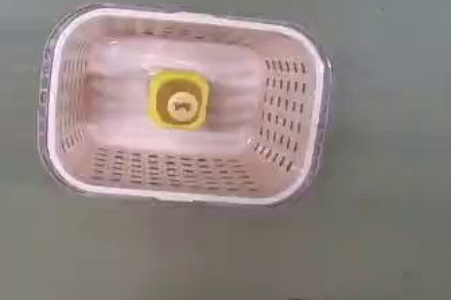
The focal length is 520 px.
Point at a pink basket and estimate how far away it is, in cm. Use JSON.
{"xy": [288, 108], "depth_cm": 61.8}
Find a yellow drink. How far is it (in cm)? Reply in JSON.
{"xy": [179, 100], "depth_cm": 49.3}
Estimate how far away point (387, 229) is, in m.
0.77
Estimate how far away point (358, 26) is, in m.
0.72
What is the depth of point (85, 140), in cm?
68.6
